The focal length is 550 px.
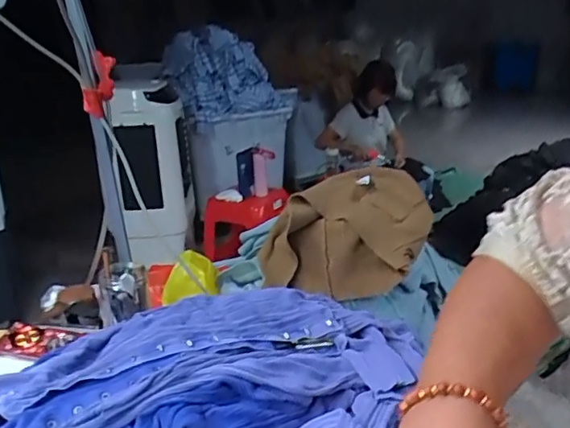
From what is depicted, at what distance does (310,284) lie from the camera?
3.579ft

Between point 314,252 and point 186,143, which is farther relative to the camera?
point 186,143

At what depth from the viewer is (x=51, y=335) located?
0.99 meters

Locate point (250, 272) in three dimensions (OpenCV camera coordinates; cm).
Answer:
(-8.0, 13.6, 127.0)

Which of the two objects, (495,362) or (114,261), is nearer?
(495,362)

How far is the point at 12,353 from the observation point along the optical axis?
37.87 inches

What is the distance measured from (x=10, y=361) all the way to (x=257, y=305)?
0.45 meters

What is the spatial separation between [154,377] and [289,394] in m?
0.18

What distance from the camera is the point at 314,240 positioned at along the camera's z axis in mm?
1120

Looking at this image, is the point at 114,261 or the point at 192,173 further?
the point at 192,173

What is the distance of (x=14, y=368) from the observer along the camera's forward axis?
935 mm

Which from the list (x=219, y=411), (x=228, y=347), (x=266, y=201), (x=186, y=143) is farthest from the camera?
(x=186, y=143)

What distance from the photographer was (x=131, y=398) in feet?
2.24

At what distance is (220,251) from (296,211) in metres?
1.41

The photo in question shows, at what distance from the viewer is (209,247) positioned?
2485 millimetres

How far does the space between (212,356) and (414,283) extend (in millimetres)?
553

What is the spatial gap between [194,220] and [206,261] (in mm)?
1637

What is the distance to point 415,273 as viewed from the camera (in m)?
1.14

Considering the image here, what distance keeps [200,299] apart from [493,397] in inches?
23.21

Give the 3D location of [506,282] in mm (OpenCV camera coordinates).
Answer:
(154, 48, 379)

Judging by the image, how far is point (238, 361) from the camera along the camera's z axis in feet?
2.41

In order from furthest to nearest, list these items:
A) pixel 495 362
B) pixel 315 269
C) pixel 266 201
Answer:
pixel 266 201
pixel 315 269
pixel 495 362

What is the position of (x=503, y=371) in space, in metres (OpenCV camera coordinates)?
(0.132, 0.095, 0.329)
